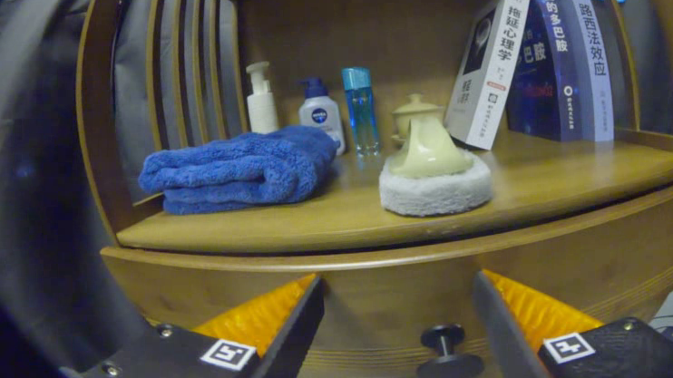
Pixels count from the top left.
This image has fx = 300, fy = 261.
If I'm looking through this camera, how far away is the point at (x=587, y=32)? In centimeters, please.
20.2

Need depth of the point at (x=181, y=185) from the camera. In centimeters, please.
24.0

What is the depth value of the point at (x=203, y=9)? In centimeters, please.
34.4

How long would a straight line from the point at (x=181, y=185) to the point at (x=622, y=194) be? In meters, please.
0.349

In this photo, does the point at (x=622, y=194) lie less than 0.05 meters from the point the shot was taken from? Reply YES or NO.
NO

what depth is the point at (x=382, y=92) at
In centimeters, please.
47.5

